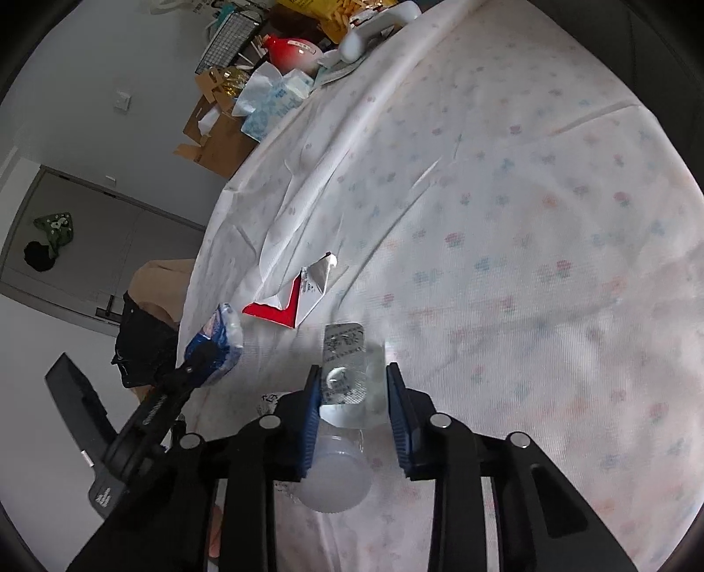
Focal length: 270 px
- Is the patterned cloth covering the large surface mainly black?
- No, it is mainly white.
- By what amount is the silver blister pack near (x=343, y=360) deeper than the point near (x=334, y=479) in centimeters? Tell me briefly.
- Approximately 3.4 centimetres.
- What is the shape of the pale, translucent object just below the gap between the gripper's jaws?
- It is round.
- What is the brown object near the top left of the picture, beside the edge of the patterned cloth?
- An open cardboard box.
- Next: depth of the torn red-and-white wrapper near (x=304, y=299) minus depth of the spot at (x=547, y=364). Report lengths in centimeters. Tell me briefly.
- Approximately 10.8 centimetres.
